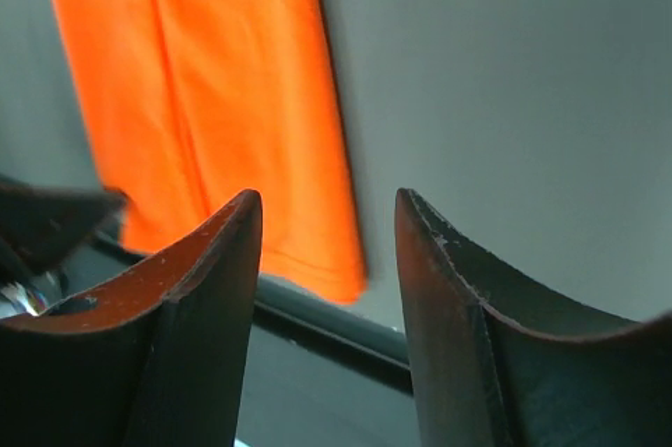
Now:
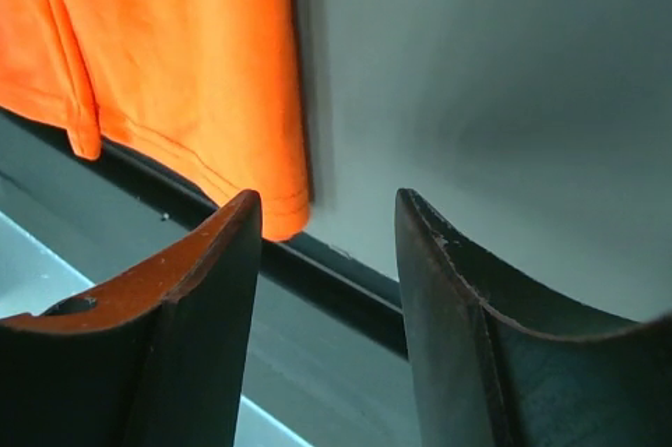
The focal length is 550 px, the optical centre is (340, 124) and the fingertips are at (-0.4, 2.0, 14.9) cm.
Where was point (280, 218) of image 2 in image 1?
[339, 285]
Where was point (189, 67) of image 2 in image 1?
[282, 196]
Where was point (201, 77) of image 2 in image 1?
[290, 199]
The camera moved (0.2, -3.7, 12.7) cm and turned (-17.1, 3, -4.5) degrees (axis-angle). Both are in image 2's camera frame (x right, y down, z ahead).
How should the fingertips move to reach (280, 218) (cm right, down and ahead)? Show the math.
In image 1: (339, 285)
Lens distortion: small
Without the rotation = (339, 285) rotated by (17.1, -3, 4.5) degrees = (305, 115)
Disparity in y = 115 − 218 = -103 px
Pixels from centre = 115 − 124 = -9 px
Depth = (focal length × move down − pixels from centre × move ahead) / disparity = (550 × (-3.7) − (-9) × 12.7) / (-103) = (-2035 − (-114.3)) / (-103) = -1920.7 / (-103) = 18.6 cm
Right of the camera = (x − centre x) × depth / focal length = (280 − 340) × 18.6 / 550 = -2.0 cm
Down from the camera = (y − centre y) × depth / focal length = (218 − 124) × 18.6 / 550 = 3.2 cm
From the fingertips = (right, down, depth) − fingertips = (-2.0, 3.2, 18.6) − (-0.4, 2.0, 14.9) = (-1.6, 1.2, 3.7) cm
If I closed now, would that point be between the fingertips? no
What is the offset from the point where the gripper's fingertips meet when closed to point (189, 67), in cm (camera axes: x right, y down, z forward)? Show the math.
In image 1: (282, 196)
Lens distortion: small
Without the rotation = (282, 196) rotated by (17.1, -3, 4.5) degrees = (253, 25)
Disparity in x = 253 − 189 = 64 px
Pixels from centre = 253 − 340 = -87 px
Depth = (focal length × move right − pixels from centre × move ahead) / disparity = (550 × 0.2 − (-87) × 12.7) / 64 = (110 − (-1104.9)) / 64 = 1214.9 / 64 = 19.0 cm
Right of the camera = (x − centre x) × depth / focal length = (189 − 340) × 19.0 / 550 = -5.2 cm
Down from the camera = (y − centre y) × depth / focal length = (67 − 124) × 19.0 / 550 = -2.0 cm
From the fingertips = (right, down, depth) − fingertips = (-5.2, -2.0, 19.0) − (-0.4, 2.0, 14.9) = (-4.8, -4.0, 4.1) cm
If I closed now, would that point be between the fingertips? no
